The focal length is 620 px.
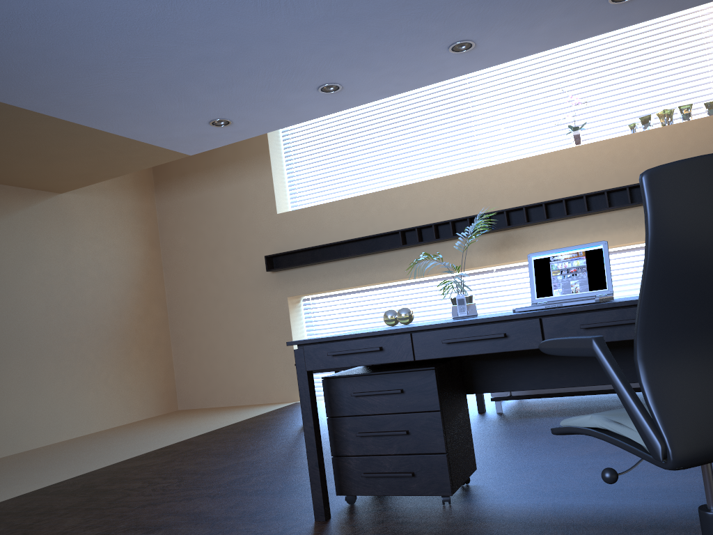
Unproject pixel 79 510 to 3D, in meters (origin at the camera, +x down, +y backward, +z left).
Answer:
(1.42, -3.86, 1.73)

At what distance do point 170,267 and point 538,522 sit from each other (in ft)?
24.7

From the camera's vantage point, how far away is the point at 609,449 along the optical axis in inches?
144

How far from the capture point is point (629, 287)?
685cm

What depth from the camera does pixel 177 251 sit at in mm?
9114

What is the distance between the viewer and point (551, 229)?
270 inches

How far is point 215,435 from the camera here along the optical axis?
619 cm

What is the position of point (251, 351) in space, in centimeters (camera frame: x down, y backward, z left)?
(94, -855, 145)

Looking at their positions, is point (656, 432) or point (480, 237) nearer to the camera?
point (656, 432)

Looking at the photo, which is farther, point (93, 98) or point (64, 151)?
point (64, 151)

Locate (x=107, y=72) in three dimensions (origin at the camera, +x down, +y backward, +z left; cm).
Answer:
(-157, -461, 186)

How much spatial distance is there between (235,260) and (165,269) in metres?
1.28

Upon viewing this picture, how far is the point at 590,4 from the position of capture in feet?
14.8

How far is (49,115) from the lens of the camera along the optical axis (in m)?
5.26

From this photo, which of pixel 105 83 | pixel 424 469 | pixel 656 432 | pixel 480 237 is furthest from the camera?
pixel 480 237

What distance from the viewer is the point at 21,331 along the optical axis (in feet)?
23.0

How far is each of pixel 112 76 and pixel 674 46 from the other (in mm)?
5709

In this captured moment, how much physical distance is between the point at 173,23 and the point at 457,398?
297 cm

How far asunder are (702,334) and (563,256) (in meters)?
1.65

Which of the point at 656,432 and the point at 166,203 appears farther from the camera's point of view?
the point at 166,203

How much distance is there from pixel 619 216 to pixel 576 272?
4.03 metres

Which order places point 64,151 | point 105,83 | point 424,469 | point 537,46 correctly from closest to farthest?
1. point 424,469
2. point 105,83
3. point 537,46
4. point 64,151

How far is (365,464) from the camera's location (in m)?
3.14
